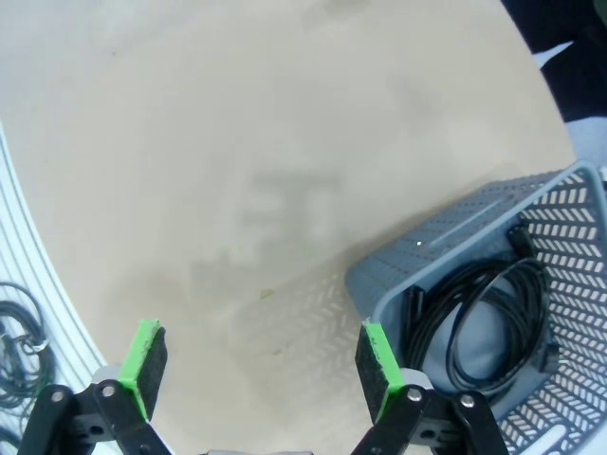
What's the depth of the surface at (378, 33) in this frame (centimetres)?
29.8
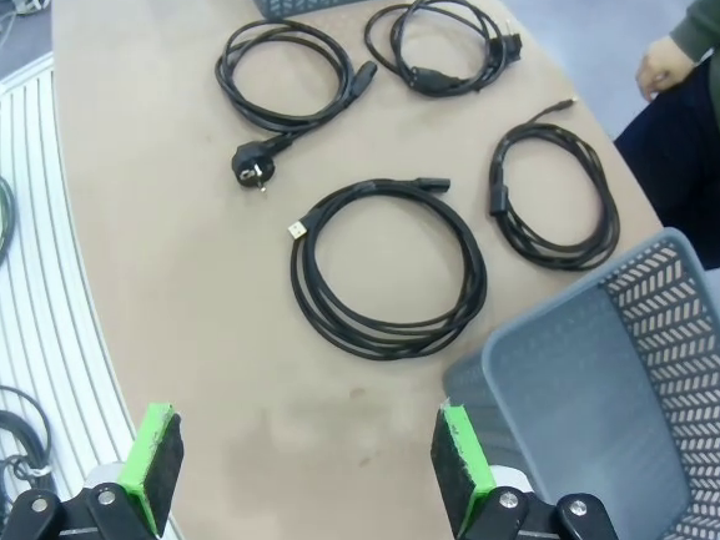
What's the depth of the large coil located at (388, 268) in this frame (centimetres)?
40.6
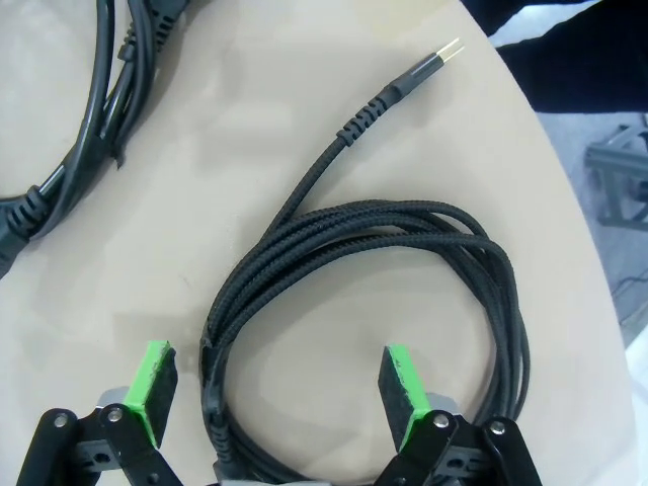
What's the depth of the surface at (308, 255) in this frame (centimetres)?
13.2
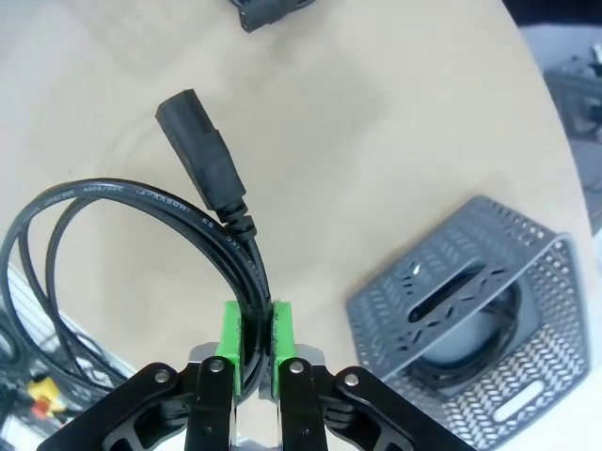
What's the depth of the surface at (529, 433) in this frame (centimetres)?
60.2
